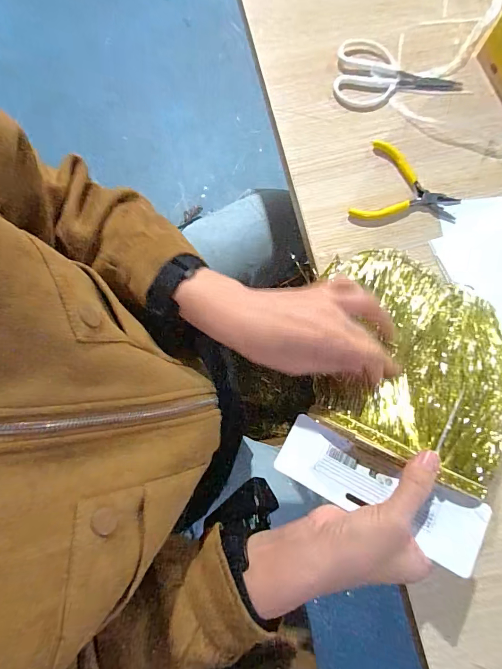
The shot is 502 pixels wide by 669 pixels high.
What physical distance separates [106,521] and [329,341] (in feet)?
0.647

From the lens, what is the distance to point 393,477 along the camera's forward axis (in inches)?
12.59

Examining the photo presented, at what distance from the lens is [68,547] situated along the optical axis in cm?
20.8

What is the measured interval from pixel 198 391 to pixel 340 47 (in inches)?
17.09

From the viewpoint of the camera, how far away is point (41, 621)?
18.4 cm

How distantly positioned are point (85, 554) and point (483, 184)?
49.7 cm

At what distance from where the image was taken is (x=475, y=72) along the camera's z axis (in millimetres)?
442

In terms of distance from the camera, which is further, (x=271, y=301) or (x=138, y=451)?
(x=271, y=301)

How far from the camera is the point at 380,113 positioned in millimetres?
432

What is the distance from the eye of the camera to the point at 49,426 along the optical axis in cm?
22.1

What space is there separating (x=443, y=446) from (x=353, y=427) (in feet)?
0.231

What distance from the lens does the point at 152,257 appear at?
329 millimetres

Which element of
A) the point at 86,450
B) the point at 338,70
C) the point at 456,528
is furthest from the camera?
the point at 338,70

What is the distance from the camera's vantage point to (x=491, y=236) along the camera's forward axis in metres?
0.401

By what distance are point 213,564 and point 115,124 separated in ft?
5.061

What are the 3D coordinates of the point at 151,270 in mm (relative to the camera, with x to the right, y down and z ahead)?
(-87, -56, 328)

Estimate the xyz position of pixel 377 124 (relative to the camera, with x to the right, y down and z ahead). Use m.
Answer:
(0.144, -0.239, 0.429)

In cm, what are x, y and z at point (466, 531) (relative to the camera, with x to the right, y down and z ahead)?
(16.5, 15.1, 28.8)

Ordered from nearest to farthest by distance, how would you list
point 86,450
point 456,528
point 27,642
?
point 27,642
point 86,450
point 456,528

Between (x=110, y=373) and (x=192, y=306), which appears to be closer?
(x=110, y=373)

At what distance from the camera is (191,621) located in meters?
0.275

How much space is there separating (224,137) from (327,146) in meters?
1.082
